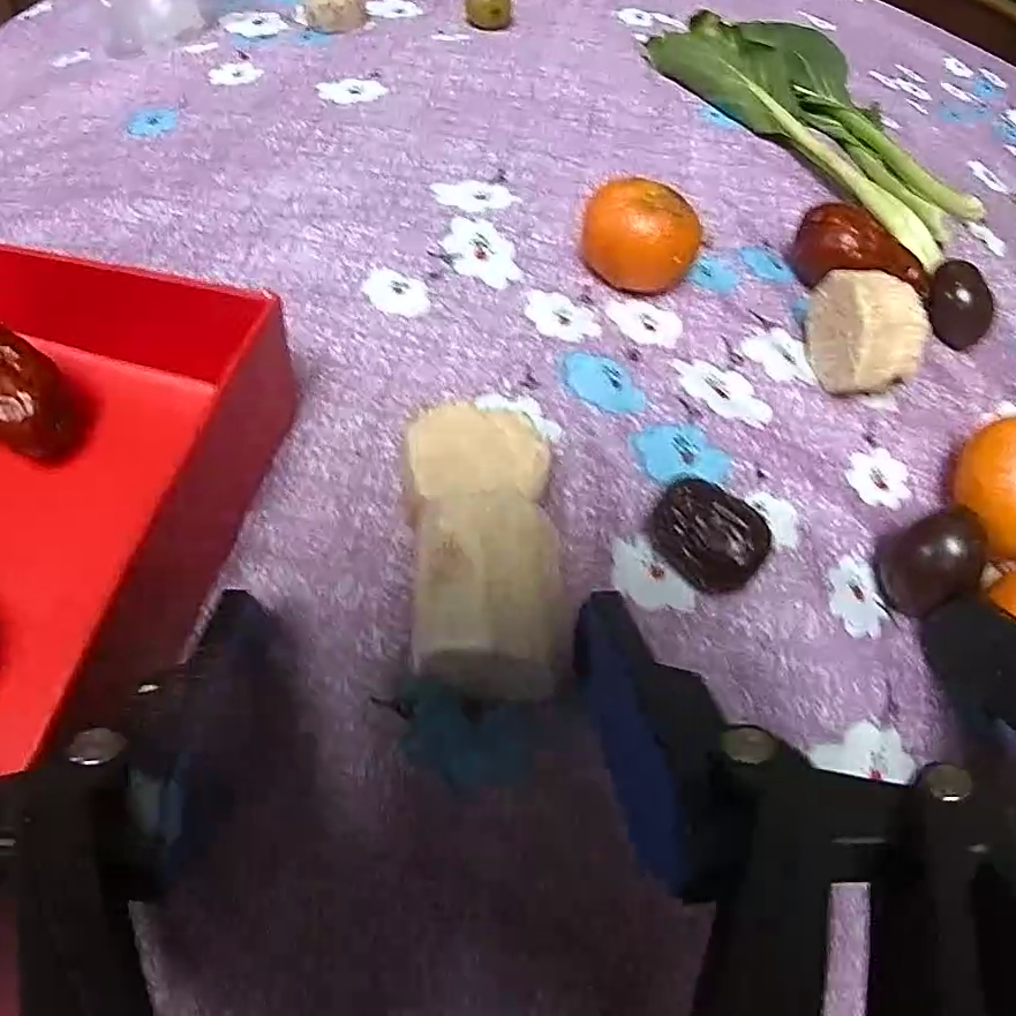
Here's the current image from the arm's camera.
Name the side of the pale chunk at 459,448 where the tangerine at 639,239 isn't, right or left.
left
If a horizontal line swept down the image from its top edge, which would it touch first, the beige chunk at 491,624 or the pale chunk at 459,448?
the pale chunk
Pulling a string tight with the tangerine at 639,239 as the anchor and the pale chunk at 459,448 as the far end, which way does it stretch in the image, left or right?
left
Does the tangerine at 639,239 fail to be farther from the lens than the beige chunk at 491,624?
no
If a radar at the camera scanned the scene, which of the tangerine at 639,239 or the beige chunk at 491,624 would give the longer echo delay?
the tangerine
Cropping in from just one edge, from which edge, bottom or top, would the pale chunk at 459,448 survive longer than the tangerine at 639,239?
top
